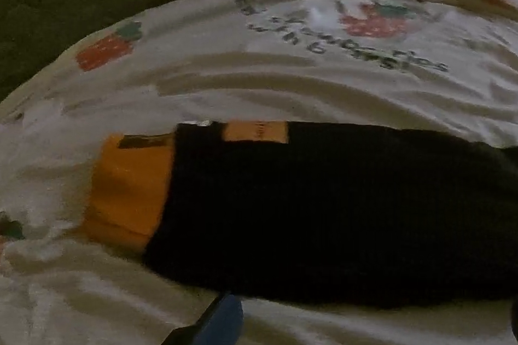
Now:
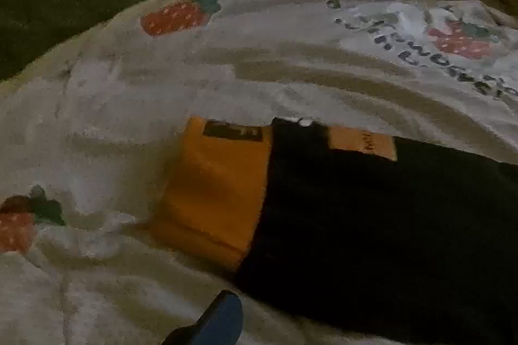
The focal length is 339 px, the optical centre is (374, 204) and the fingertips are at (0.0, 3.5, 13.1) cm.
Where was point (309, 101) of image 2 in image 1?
[215, 104]
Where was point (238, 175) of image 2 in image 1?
[146, 176]
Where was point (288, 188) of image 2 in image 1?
[190, 180]
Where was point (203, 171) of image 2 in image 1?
[117, 177]
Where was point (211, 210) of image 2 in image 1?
[125, 208]
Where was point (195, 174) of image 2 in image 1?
[111, 181]
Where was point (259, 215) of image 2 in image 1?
[164, 206]
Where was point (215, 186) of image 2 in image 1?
[127, 188]
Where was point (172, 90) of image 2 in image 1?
[100, 115]
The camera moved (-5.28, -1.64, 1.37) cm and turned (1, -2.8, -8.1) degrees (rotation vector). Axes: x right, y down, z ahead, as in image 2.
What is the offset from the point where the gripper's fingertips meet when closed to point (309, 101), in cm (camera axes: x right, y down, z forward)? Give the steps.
In image 1: (215, 104)
Lens distortion: too large to triangulate
Depth by eye ≈ 21.8 cm
Right of the camera ≈ -4.4 cm
Down from the camera ≈ -6.9 cm
Offset = (right, down, depth) - fingertips = (-4.4, -6.9, 21.8) - (0.0, 3.5, 13.1) = (-4.4, -10.4, 8.7) cm
Between the fingers? no
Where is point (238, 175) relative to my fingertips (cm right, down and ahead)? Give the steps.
In image 1: (146, 176)
Lens distortion: too large to triangulate
Depth by eye ≈ 14.8 cm
Right of the camera ≈ -6.3 cm
Down from the camera ≈ -1.3 cm
Offset = (right, down, depth) - fingertips = (-6.3, -1.3, 14.8) - (0.0, 3.5, 13.1) = (-6.3, -4.8, 1.7) cm
Between the fingers? no
